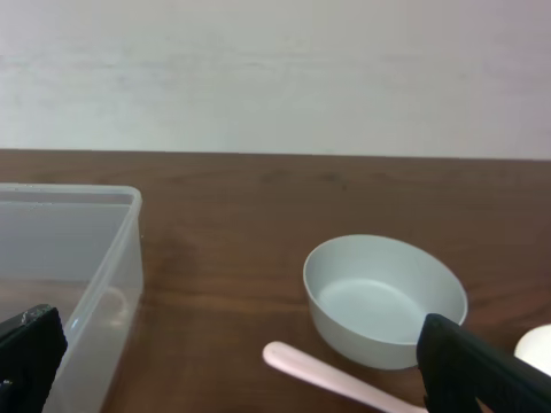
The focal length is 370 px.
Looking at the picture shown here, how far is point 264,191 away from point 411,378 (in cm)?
29.3

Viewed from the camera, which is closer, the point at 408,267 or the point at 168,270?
the point at 408,267

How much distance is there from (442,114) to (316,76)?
0.199 metres

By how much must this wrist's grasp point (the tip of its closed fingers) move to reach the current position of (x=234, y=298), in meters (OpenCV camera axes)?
(-0.027, 0.049, 0.240)

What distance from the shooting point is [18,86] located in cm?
53.5

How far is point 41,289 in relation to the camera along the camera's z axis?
0.325 metres

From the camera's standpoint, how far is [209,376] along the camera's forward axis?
0.874ft

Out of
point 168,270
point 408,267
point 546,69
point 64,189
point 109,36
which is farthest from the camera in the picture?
point 546,69

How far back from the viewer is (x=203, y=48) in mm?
520

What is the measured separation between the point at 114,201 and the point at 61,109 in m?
0.353

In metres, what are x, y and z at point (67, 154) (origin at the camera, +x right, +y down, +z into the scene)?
(-0.347, -0.087, 0.585)

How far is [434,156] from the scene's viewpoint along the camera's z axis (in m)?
0.619

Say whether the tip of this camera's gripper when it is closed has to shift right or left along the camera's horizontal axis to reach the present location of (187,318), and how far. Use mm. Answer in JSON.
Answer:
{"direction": "left", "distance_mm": 65}

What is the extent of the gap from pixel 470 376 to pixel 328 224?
0.367m

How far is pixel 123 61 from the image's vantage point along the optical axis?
523 mm

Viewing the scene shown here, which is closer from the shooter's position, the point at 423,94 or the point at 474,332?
the point at 474,332

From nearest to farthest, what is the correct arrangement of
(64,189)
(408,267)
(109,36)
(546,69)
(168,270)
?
(64,189), (408,267), (168,270), (109,36), (546,69)

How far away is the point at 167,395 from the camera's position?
252 mm

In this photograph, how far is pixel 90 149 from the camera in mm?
593

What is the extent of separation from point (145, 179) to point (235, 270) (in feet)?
0.778

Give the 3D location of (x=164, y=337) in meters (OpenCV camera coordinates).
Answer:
(-0.090, 0.106, 0.293)

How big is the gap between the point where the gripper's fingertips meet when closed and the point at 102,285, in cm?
14.2

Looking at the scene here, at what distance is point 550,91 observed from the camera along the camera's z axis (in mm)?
571

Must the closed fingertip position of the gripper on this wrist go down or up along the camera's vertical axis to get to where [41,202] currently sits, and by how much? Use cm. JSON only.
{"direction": "up", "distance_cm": 3.8}

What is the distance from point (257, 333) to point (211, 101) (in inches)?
14.77

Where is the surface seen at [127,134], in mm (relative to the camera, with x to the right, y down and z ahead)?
(-239, -116, 581)

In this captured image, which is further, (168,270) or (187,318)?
(168,270)
